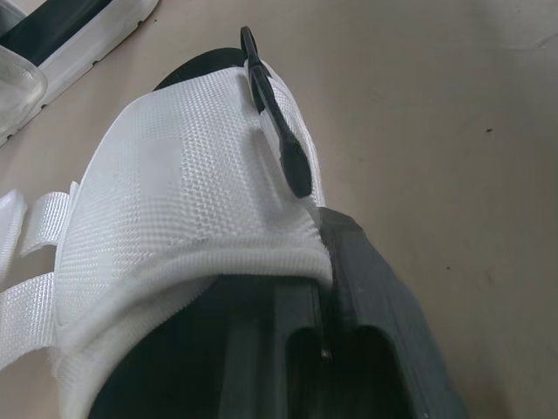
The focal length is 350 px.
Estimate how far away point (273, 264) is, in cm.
6.3
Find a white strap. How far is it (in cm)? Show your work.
Pixel: (49, 209)
Endpoints: (38, 249), (54, 192)
Apparent span = √((54 - 38)² + (249 - 192)²) = 59 px
Real span ≈ 2.4 cm
Distance = focal length · real span / apparent span = 350 · 2.4 / 59 = 14.2 cm
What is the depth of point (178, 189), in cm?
7.7
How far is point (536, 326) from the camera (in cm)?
8.9
